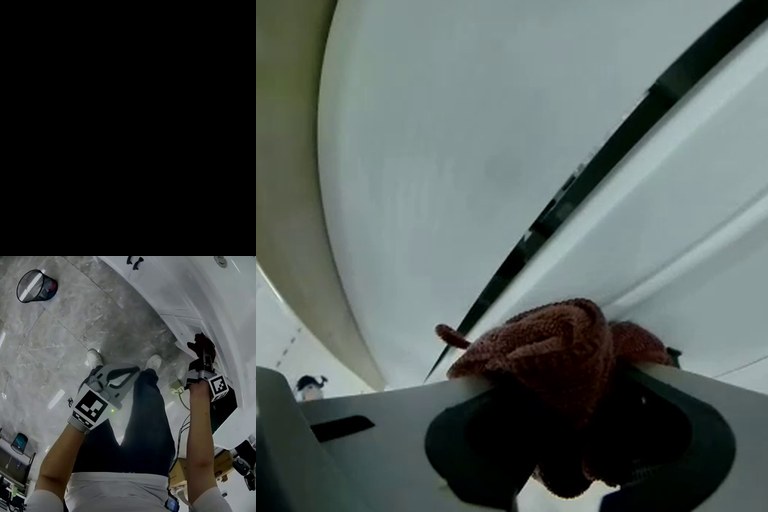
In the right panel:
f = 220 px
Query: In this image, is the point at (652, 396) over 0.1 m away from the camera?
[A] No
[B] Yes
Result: A
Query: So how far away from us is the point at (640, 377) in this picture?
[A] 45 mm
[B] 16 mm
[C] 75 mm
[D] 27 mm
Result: C
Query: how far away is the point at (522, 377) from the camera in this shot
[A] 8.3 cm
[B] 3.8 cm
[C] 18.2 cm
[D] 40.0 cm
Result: A
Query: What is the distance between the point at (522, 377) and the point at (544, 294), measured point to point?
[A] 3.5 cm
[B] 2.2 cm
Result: A
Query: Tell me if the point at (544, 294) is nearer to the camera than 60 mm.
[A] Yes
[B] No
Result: B
